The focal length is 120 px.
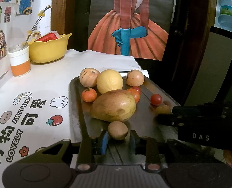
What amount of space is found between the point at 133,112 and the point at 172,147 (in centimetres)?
10.5

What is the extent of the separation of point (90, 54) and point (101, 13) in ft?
1.253

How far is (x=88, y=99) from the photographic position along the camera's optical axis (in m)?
0.228

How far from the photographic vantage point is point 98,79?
0.241 meters

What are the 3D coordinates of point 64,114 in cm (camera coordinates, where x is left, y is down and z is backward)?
(9.5, 3.6, -20.1)

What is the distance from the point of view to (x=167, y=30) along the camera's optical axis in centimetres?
77.8

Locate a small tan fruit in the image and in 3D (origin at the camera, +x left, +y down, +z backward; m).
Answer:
(118, 130), at (-0.002, 0.047, -0.148)

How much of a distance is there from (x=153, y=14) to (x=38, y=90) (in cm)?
86.0

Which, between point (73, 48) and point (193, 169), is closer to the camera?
point (193, 169)

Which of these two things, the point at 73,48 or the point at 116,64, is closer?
the point at 116,64

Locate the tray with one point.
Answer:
(79,114)

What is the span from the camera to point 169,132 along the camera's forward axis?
0.181 meters

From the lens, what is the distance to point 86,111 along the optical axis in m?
0.211

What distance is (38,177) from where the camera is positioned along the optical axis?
0.040 metres

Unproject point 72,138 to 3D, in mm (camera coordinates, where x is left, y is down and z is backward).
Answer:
(65, 66, -161)

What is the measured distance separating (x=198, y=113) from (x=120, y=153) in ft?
0.468

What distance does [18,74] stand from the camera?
1.014 feet

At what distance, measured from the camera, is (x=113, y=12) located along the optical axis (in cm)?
66.6

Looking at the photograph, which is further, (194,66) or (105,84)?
(194,66)
